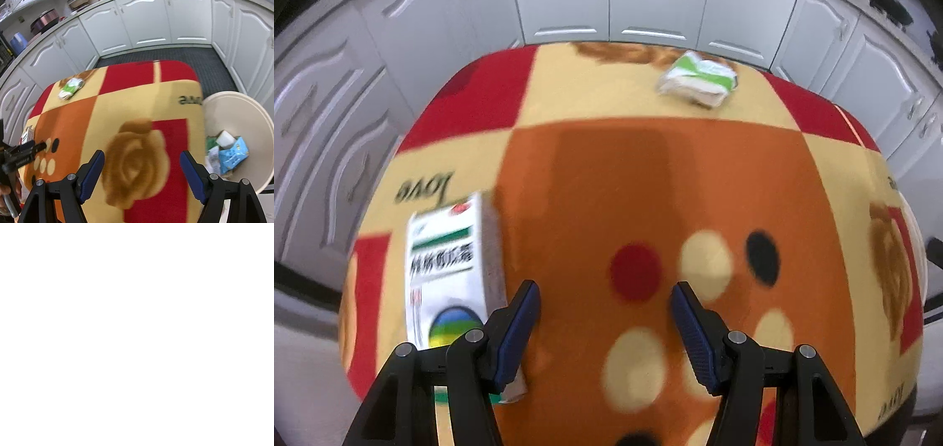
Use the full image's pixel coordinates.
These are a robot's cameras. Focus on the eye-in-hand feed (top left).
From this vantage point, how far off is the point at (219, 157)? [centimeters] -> Roughly 32.7cm.
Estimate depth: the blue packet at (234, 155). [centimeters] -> Roughly 28.2cm.
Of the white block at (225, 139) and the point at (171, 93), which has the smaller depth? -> The point at (171, 93).
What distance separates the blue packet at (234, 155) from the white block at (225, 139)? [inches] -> Roughly 2.9in.
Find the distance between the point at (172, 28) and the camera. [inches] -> Roughly 39.4in.
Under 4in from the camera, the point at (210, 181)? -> Yes.
